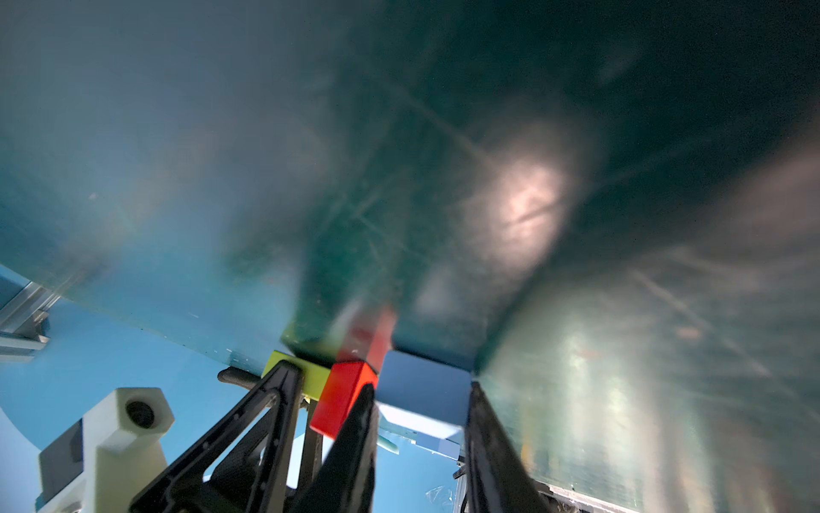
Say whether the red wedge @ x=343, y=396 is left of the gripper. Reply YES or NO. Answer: YES.
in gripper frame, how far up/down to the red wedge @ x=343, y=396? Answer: Down: 2.6 cm.
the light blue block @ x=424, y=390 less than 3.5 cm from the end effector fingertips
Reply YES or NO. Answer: YES.
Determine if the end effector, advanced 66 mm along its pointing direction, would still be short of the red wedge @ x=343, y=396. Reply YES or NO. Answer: NO.
